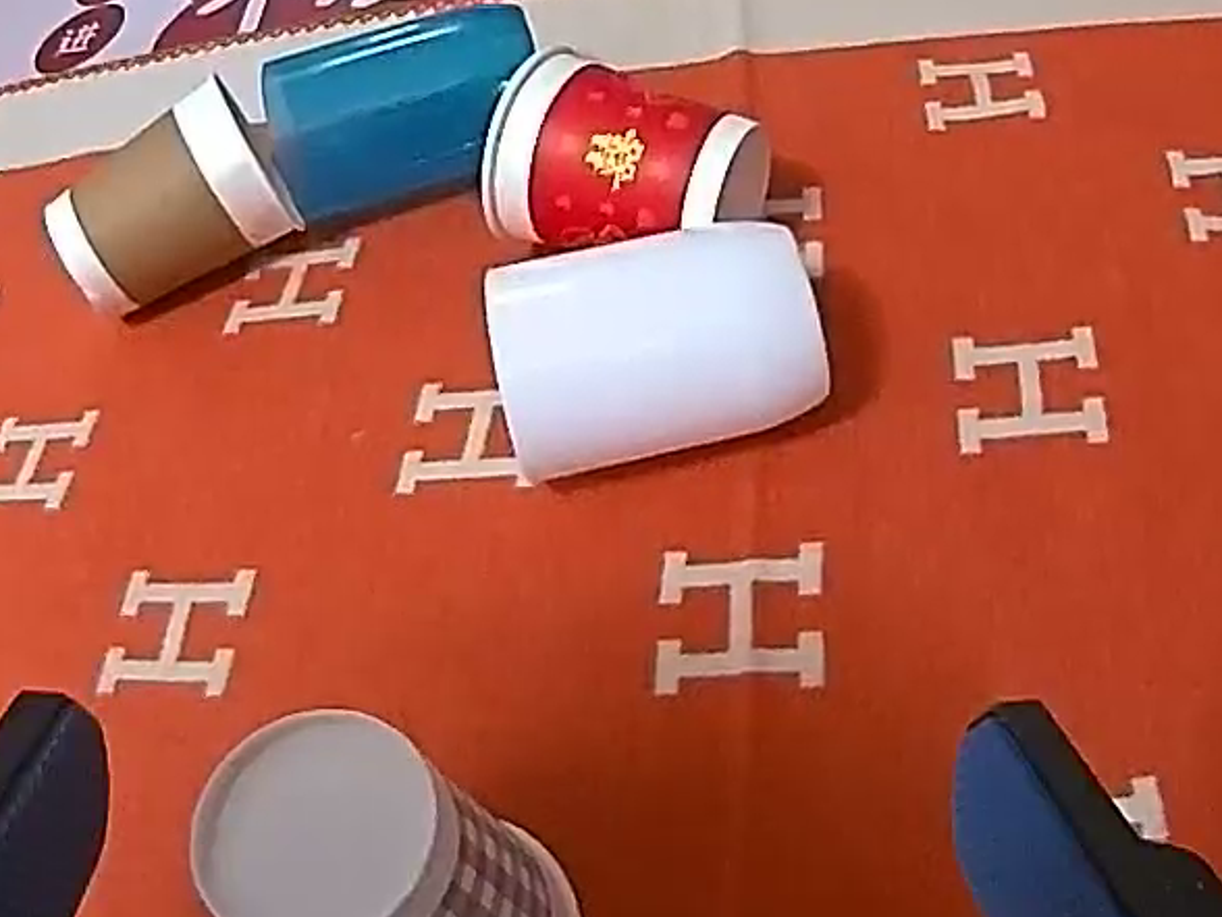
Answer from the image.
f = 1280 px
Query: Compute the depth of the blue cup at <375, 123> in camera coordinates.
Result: 477 millimetres
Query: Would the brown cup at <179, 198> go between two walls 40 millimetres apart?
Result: nope
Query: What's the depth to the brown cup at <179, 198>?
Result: 470 millimetres
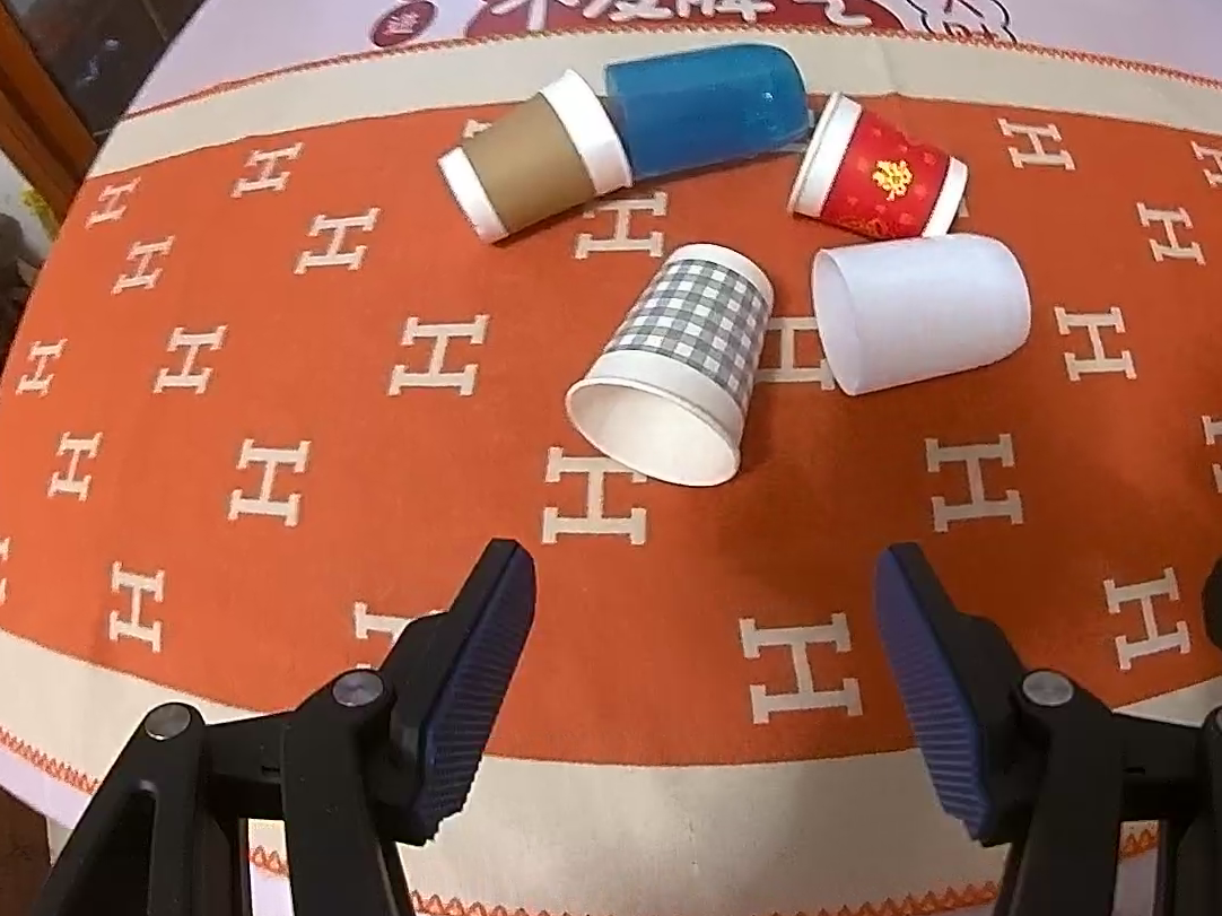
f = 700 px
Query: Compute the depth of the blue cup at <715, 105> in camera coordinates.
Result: 362 millimetres
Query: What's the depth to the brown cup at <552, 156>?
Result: 341 millimetres
